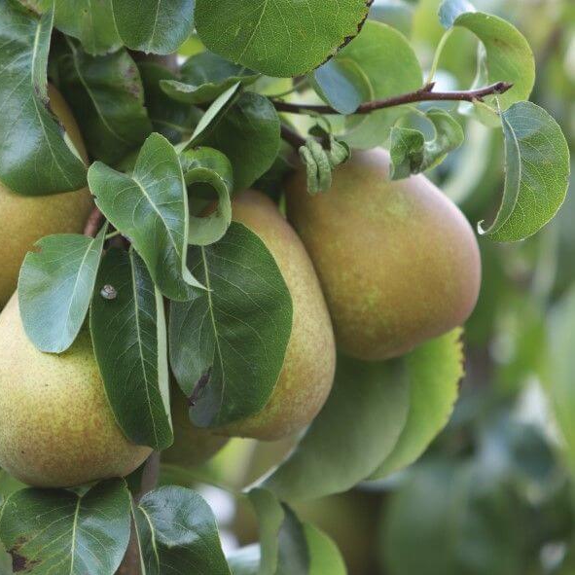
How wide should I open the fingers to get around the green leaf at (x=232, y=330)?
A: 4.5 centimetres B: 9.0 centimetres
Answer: A
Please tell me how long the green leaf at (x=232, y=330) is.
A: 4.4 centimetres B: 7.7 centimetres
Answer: B
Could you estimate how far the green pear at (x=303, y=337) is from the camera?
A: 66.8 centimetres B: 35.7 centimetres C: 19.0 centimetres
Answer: A
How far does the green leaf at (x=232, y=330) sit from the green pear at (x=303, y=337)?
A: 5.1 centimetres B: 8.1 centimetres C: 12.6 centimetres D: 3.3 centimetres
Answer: D
